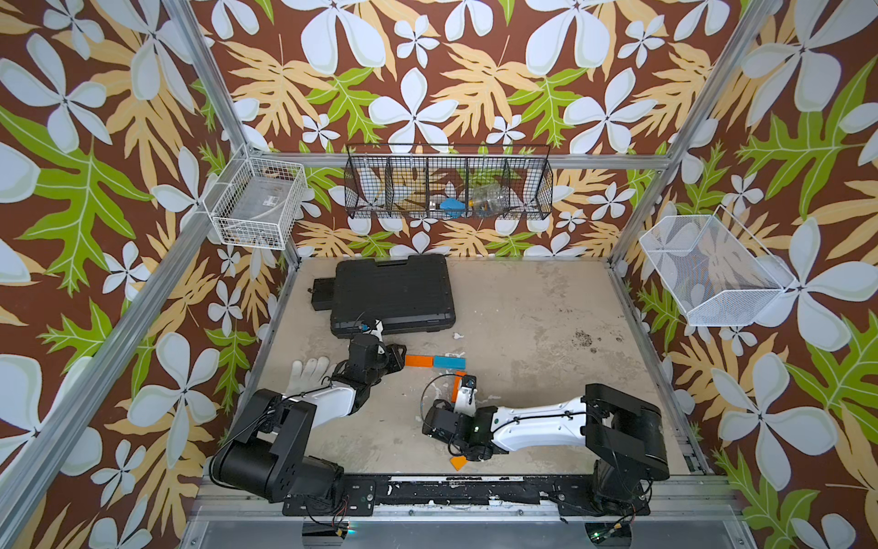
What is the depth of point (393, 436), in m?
0.84
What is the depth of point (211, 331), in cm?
81.1
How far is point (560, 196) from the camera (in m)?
1.06
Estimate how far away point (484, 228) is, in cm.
117.1
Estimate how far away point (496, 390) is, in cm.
93.5
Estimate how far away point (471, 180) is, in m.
0.99
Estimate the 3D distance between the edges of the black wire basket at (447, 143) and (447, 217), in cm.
21.0
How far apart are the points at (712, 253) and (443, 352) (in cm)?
73.2
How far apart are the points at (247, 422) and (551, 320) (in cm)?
87.8
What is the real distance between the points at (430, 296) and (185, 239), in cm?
61.6
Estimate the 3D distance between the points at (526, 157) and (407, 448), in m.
0.84
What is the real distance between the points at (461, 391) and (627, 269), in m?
0.82
